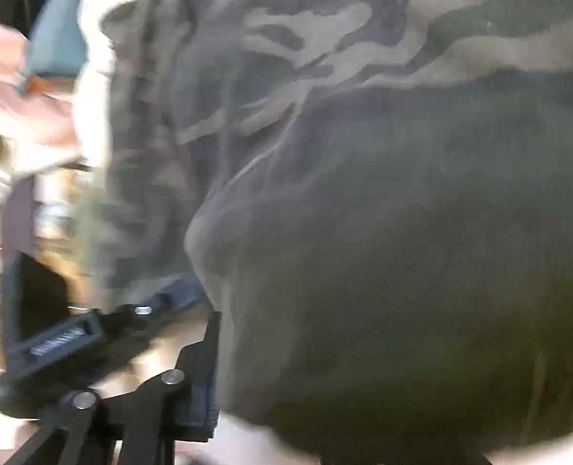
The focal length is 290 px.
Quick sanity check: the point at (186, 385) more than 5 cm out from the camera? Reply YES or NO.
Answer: YES
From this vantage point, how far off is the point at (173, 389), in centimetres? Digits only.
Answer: 7.3
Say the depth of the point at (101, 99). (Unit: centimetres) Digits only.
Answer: 38.9
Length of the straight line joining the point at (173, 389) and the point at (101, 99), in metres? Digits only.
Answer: 0.502
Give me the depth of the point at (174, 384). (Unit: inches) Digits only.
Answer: 3.0
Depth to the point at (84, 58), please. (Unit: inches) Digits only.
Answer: 17.4
